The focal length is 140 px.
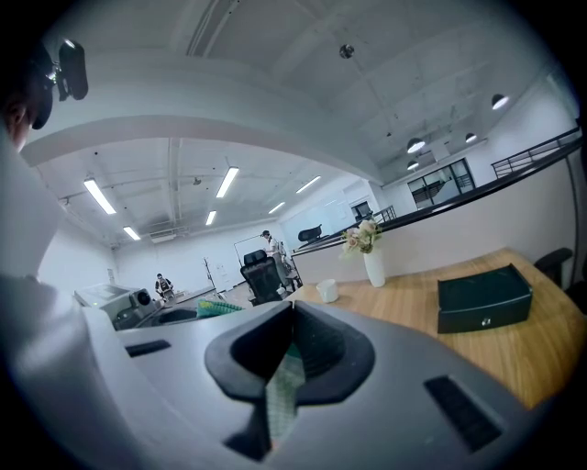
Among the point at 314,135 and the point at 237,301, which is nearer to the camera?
the point at 314,135

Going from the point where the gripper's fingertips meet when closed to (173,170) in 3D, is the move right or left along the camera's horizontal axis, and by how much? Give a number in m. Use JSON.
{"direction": "left", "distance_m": 2.535}

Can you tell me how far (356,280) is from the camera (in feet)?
2.401

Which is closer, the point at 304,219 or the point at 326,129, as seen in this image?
the point at 326,129

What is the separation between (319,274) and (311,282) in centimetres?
11.9

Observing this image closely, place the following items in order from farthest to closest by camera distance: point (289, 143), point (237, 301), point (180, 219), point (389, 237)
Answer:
1. point (180, 219)
2. point (237, 301)
3. point (289, 143)
4. point (389, 237)

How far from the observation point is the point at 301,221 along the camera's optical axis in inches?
207.32

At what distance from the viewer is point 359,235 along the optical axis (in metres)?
0.543

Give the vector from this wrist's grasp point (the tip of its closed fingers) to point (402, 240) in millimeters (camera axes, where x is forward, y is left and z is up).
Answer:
(424, -501, 18)

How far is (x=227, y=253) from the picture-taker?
505.9 centimetres

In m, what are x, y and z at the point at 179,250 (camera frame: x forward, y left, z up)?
(4.153, 4.136, -0.648)

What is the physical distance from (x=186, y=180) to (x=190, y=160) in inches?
28.01

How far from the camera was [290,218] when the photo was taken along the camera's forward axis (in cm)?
560.8

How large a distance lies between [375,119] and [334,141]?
2.056 metres

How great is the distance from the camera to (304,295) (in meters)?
0.813

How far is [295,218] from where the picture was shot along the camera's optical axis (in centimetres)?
538.1

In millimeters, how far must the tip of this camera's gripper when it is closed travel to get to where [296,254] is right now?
933

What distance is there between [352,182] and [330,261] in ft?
14.746

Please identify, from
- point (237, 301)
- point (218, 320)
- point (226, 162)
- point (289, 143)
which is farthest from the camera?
point (237, 301)

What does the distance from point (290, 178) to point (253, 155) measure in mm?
1884

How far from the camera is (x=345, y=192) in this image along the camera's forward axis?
4.654 m

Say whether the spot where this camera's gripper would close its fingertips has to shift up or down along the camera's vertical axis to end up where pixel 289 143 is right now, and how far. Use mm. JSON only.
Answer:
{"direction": "up", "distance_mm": 1072}

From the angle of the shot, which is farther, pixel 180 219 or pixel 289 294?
pixel 180 219

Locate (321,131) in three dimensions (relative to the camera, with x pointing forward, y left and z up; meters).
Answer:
(2.009, -0.477, 1.703)

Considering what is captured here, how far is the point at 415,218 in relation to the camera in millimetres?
481

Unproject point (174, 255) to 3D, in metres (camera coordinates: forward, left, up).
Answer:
(4.007, 4.239, -0.836)

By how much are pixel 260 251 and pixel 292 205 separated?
12.548ft
